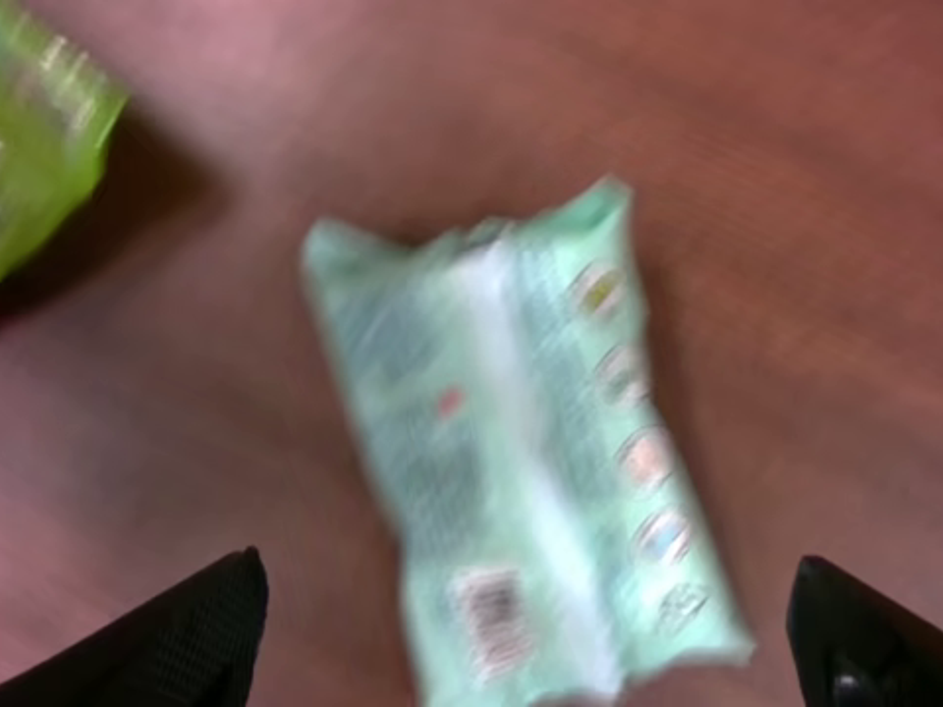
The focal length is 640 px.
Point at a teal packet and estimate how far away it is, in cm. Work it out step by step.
Location: (564, 588)
Edge pixels: (373, 486), (655, 409)
Apparent size = sqrt((655 - 373)^2 + (486 - 409)^2) = 292 px
Physical size: about 6.8 cm
Depth = focal length * physical size / apparent size = 640 * 6.8 / 292 = 14.9 cm
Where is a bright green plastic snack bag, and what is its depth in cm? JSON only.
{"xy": [10, 101], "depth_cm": 15.5}
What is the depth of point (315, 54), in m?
0.177
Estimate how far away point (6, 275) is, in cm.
18.4
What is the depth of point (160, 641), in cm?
6.9
